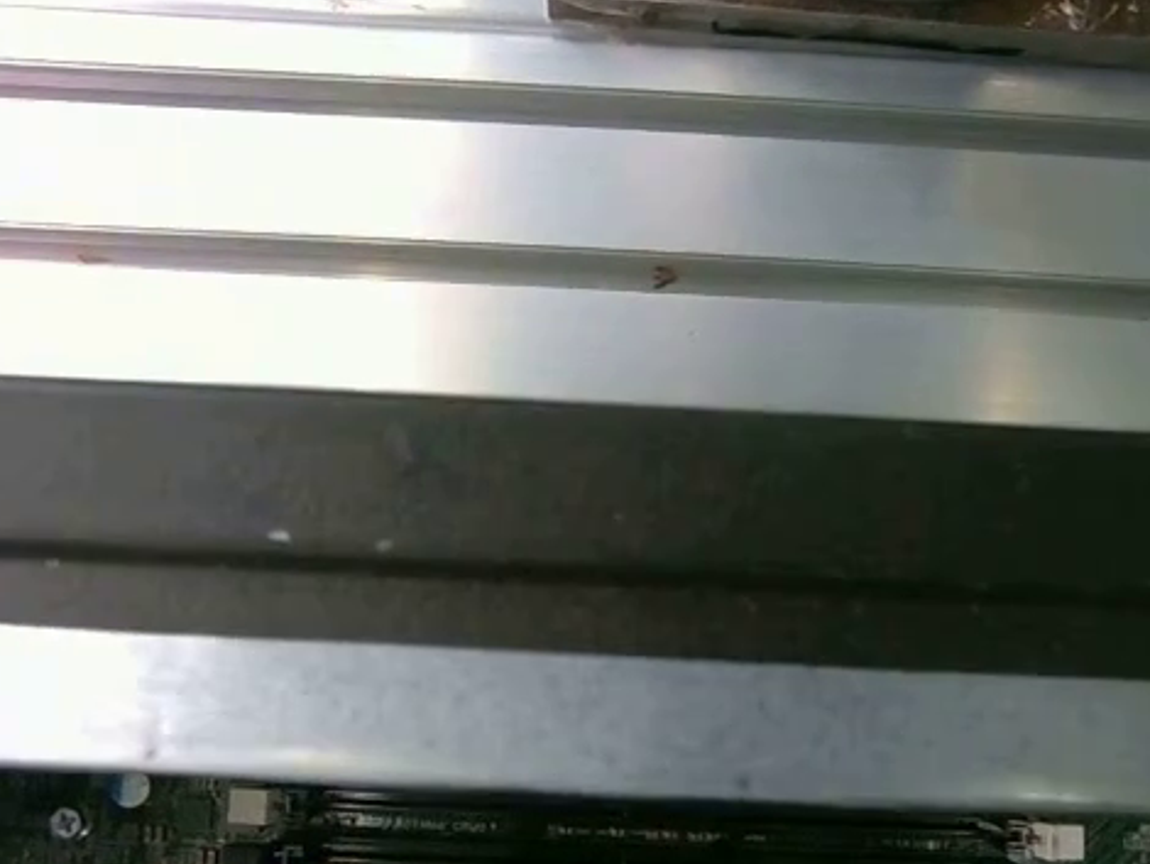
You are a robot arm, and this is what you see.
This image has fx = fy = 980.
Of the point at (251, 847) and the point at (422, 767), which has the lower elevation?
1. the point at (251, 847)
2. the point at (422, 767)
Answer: 1
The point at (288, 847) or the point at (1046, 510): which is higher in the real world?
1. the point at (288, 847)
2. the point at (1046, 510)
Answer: 2
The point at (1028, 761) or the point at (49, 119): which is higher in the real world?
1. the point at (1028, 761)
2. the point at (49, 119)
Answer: 1
